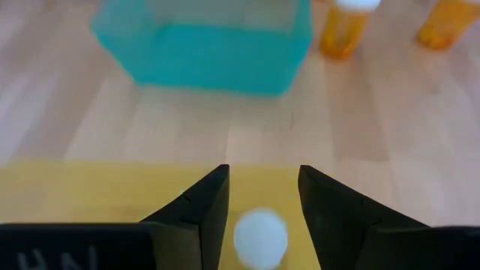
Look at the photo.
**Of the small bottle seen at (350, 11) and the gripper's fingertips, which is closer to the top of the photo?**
the small bottle seen at (350, 11)

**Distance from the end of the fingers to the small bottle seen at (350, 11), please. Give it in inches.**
7.9

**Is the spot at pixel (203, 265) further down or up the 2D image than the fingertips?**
down

